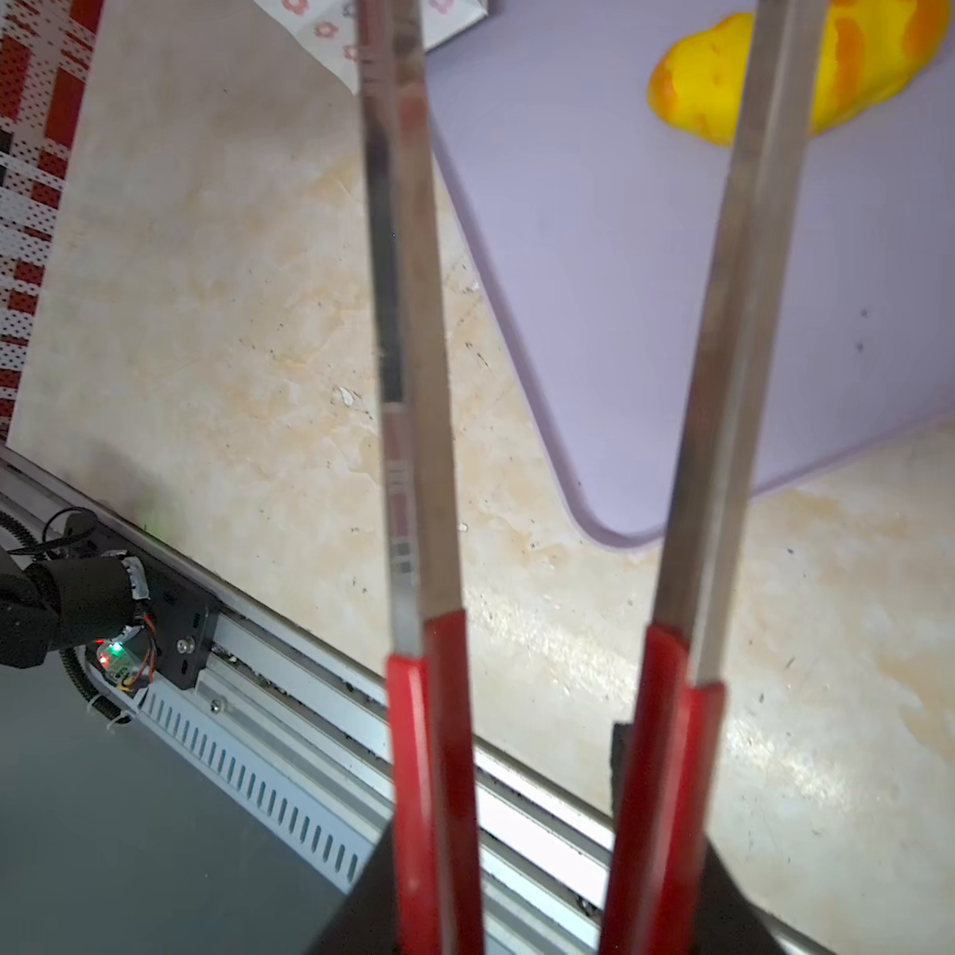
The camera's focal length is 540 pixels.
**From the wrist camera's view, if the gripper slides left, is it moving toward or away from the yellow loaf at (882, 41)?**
away from

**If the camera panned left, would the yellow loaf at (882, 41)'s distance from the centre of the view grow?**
yes

